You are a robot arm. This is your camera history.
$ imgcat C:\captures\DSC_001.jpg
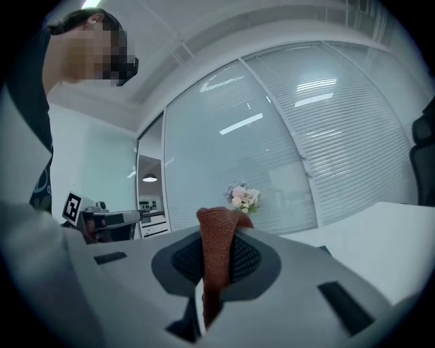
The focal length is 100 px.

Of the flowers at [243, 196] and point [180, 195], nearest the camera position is the flowers at [243, 196].
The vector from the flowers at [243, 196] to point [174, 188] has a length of sixty-nine centimetres.
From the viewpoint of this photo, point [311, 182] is forty-one centimetres away.
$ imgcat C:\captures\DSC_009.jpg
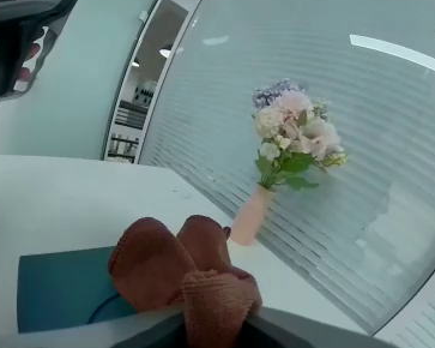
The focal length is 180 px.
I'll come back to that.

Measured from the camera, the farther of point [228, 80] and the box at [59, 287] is point [228, 80].
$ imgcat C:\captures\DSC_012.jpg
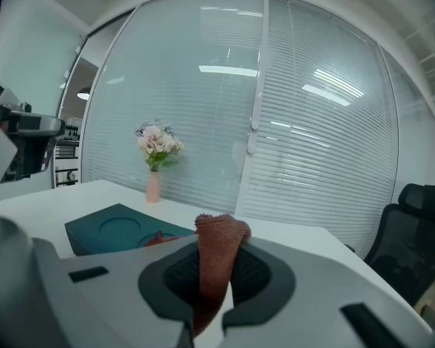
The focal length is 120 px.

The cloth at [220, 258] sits eight centimetres from the camera.
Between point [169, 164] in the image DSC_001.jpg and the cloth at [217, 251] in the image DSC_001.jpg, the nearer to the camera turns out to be the cloth at [217, 251] in the image DSC_001.jpg.
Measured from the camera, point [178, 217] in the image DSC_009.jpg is thirty-seven centimetres away.
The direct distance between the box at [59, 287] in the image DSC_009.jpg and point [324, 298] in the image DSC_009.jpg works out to forty-two centimetres.
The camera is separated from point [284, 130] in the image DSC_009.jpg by twenty-five centimetres.
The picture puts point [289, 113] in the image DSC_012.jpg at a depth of forty-five centimetres.
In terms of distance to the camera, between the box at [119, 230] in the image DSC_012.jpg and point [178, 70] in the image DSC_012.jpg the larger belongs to point [178, 70] in the image DSC_012.jpg.
